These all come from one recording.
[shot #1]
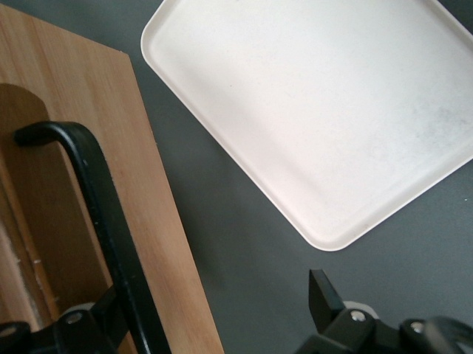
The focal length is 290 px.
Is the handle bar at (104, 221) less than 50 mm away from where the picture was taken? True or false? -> false
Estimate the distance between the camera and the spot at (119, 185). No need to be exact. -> approx. 185 mm
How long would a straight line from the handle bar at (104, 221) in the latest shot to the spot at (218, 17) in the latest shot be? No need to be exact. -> approx. 328 mm
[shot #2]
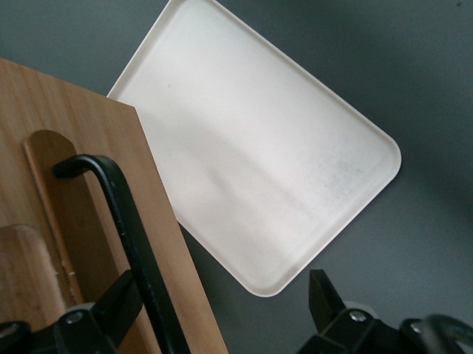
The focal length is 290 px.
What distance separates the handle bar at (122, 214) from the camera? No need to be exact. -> approx. 135 mm
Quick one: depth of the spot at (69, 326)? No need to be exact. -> approx. 94 mm
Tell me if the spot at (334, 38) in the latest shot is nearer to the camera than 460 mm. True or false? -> true
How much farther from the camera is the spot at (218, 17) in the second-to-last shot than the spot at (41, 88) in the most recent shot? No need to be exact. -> 181 mm
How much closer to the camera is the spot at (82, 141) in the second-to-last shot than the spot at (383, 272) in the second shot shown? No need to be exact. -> 236 mm
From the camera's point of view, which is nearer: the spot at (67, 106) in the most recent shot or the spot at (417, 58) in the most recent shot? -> the spot at (67, 106) in the most recent shot
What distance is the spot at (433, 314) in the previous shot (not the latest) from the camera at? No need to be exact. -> approx. 344 mm
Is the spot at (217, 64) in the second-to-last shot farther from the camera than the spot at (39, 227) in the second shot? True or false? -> true
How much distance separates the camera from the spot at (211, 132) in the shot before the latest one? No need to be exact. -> approx. 379 mm
